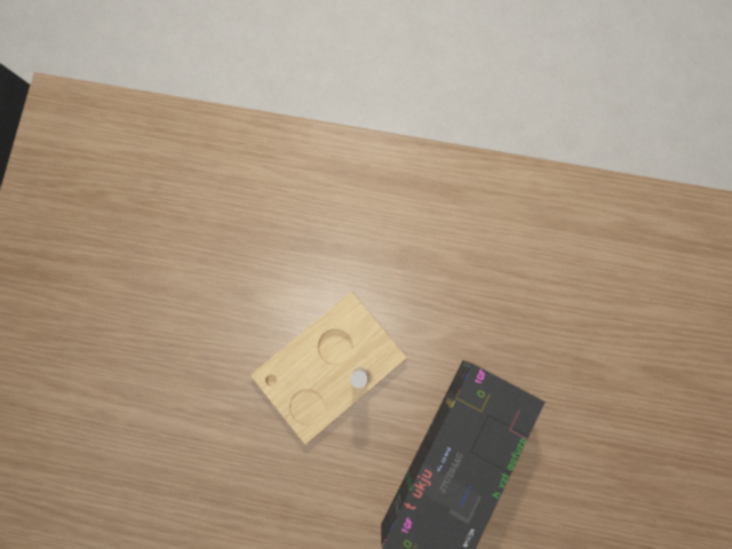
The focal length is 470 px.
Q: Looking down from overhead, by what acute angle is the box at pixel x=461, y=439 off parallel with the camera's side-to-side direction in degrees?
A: 62
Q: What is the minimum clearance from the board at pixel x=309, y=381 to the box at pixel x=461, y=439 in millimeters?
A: 60
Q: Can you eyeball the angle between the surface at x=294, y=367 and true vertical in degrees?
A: 90
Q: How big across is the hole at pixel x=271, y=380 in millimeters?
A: 14
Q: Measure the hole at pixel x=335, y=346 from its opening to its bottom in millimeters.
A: 9
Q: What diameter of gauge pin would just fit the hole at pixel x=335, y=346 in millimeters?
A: 42
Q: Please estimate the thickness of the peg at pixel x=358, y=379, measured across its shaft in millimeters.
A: 18
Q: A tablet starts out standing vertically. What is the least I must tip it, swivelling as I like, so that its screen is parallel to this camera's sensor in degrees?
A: 83
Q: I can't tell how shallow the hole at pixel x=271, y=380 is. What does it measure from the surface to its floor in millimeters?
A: 8
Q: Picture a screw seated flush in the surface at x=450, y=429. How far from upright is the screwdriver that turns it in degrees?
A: 0
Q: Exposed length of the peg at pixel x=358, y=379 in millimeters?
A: 52
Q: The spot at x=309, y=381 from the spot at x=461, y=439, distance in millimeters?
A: 180
